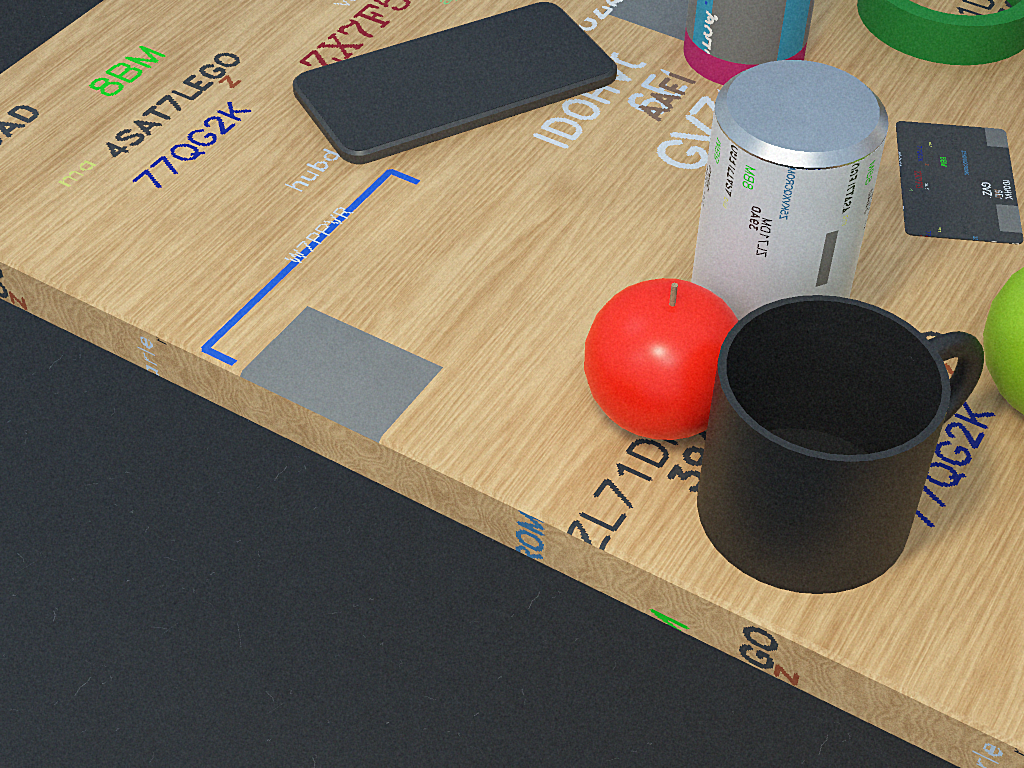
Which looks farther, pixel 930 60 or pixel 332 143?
pixel 930 60

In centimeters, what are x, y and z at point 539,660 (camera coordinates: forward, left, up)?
(148.6, -2.5, -24.8)

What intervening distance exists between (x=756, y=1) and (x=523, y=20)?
0.421 ft

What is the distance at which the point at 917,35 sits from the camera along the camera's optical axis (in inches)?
33.55

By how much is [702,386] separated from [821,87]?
124 mm

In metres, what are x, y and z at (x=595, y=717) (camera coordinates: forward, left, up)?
(1.446, -0.073, -0.291)

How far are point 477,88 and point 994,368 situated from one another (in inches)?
11.75

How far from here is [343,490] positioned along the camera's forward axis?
1.619 m

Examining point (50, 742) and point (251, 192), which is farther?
point (50, 742)

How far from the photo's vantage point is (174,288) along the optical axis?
73.0cm

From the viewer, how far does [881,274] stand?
74.5 centimetres

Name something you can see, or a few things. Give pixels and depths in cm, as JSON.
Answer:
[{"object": "can", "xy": [787, 184], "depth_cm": 61.6}, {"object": "mug", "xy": [830, 406], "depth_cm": 66.1}]

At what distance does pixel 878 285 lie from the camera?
74.0cm

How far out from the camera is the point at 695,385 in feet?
2.078

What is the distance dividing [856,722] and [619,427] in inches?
33.80

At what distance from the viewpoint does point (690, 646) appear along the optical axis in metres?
1.500

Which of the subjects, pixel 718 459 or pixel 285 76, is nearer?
pixel 718 459

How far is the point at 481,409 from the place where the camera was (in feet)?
2.241
